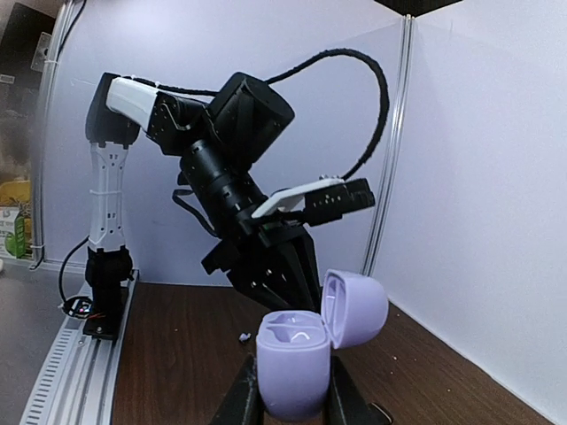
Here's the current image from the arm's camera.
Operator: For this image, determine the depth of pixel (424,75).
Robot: Approximately 31.5 inches.
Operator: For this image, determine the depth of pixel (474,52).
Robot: Approximately 24.3 inches.
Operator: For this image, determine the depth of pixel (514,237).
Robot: Approximately 20.4 inches.
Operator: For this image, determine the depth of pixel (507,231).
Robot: Approximately 21.2 inches.
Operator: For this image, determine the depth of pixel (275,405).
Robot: Approximately 2.7 inches.
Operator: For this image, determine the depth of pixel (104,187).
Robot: Approximately 17.6 inches.
